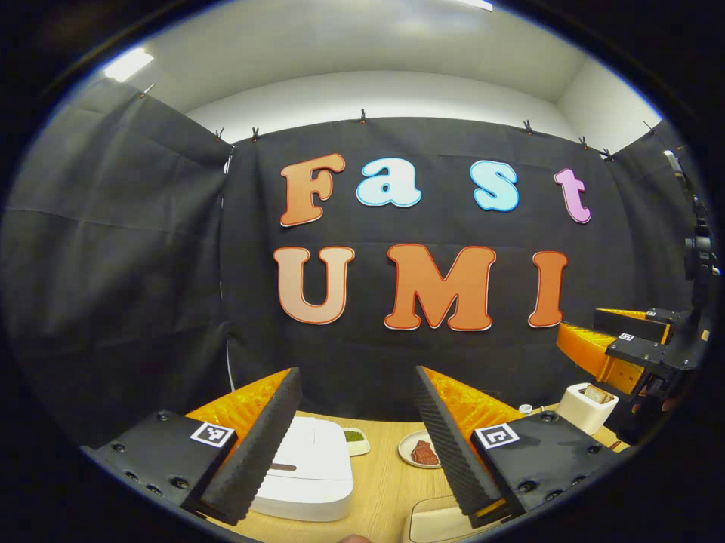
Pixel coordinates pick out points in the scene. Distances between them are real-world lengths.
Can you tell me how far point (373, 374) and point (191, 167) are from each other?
1237 mm

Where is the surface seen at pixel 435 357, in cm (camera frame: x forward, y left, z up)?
(72.3, -24.1, -32.3)

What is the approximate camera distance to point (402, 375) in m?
0.749

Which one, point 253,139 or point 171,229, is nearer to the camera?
point 171,229

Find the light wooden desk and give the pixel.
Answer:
(383, 483)

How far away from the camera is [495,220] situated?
71.7cm

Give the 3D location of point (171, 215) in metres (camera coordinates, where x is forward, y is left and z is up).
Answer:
(0.672, 0.716, 0.243)

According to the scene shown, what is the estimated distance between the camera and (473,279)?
0.716 metres

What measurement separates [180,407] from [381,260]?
1.035 meters

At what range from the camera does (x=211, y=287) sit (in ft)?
2.956

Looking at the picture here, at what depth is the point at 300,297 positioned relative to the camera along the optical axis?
2.923 ft

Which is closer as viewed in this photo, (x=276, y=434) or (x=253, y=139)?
(x=276, y=434)

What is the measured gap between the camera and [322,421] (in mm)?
457

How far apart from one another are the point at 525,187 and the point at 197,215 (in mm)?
1316

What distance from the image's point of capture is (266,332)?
0.928 meters

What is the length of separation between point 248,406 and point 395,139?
42.39 inches

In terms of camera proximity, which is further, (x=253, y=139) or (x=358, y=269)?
(x=253, y=139)

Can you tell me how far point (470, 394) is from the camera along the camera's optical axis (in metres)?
0.100
